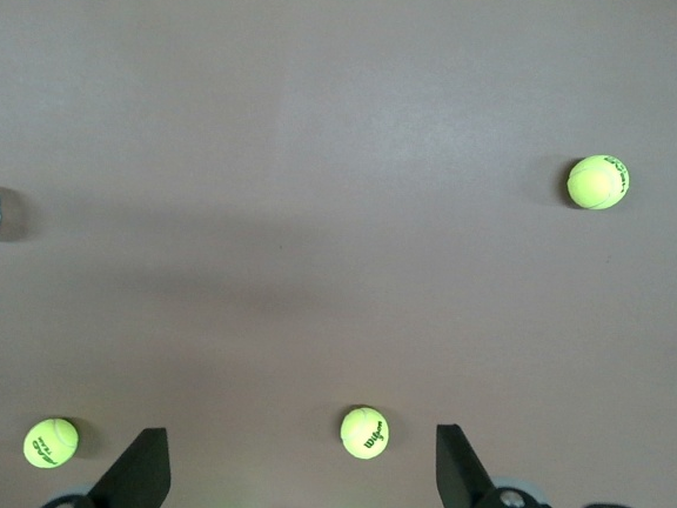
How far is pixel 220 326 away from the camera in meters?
0.66

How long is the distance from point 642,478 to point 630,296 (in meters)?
0.30

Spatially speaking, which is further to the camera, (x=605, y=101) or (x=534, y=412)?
(x=534, y=412)

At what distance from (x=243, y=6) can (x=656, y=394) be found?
0.79m

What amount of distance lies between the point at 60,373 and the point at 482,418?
64.0 cm

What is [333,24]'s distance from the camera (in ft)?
1.90

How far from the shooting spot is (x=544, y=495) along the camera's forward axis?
0.70 meters

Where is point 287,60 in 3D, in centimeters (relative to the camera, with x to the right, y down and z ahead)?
(-6.6, -24.8, 58.6)

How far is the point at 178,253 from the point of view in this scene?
636mm

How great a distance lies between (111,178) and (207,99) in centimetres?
17.2

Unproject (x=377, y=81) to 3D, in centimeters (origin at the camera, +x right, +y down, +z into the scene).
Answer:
(5.0, -22.1, 59.0)

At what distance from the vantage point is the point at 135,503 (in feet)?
0.40

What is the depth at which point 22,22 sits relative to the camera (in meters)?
0.58

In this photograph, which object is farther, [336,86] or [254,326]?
[254,326]

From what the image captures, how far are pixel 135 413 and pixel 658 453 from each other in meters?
0.80

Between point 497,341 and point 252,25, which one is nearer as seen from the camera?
point 252,25

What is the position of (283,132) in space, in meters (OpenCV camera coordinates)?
(-0.072, -0.160, 0.603)

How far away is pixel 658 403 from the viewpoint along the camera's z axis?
0.67 m

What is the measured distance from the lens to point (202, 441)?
69.0 cm

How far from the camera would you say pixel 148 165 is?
61.4 centimetres

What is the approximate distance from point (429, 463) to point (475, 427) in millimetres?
92
